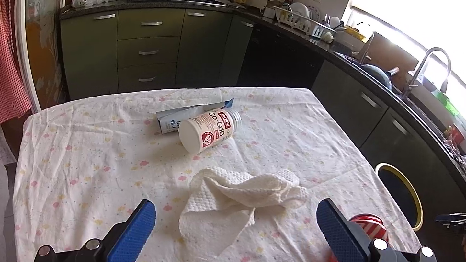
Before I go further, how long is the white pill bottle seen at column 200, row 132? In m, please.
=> Looks like 0.091m.
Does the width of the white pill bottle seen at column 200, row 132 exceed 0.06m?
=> No
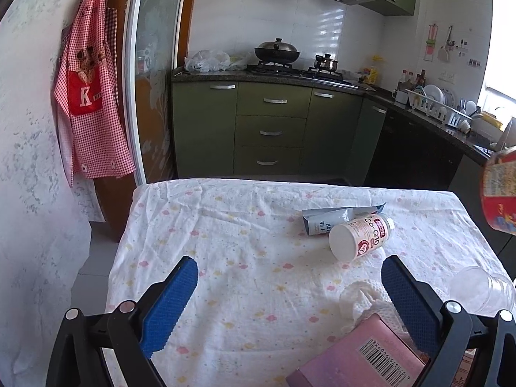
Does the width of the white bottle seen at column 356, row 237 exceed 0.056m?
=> No
